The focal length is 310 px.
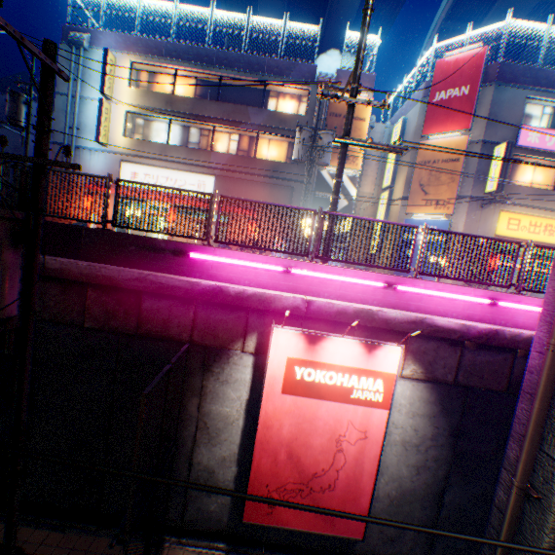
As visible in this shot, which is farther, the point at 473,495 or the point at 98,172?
the point at 98,172

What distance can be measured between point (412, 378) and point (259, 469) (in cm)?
393

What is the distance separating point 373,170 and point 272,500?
24515mm

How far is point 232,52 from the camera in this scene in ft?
63.3

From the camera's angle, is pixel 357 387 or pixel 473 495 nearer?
pixel 357 387

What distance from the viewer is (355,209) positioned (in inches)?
937

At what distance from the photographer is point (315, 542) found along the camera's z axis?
744 cm

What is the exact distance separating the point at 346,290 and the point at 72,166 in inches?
230

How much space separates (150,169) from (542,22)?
1431 inches

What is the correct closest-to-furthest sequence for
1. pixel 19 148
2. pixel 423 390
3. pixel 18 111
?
pixel 423 390, pixel 18 111, pixel 19 148

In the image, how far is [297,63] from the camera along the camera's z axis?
766 inches

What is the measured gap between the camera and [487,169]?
17629 mm

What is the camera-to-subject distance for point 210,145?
1986cm

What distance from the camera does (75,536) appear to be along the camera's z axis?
6.90 metres

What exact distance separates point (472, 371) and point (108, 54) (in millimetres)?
23661

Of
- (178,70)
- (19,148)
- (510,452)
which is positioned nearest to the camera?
(510,452)

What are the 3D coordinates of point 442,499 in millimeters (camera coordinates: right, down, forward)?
(3899, 5284, 7442)

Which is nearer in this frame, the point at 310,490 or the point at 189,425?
the point at 310,490

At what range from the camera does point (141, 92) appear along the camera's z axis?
19.3 meters

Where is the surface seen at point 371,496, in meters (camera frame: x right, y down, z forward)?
(2.00, 4.69, 6.67)

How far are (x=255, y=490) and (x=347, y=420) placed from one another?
2488mm

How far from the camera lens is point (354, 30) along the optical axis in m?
34.4

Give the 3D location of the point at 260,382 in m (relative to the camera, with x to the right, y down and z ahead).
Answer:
(-0.40, 2.40, 7.06)
